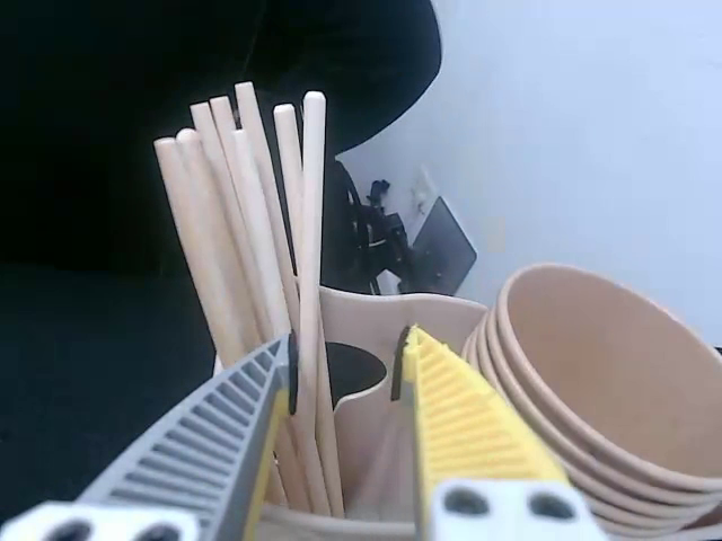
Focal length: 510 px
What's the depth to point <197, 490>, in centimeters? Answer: approx. 8 cm
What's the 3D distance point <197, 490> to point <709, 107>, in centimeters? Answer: approx. 67 cm
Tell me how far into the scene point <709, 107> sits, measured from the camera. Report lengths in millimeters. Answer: approx. 563 mm
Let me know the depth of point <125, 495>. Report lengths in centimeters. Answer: approx. 8 cm
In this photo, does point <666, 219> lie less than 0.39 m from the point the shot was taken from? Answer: nope
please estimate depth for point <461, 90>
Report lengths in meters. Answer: approx. 1.02 m
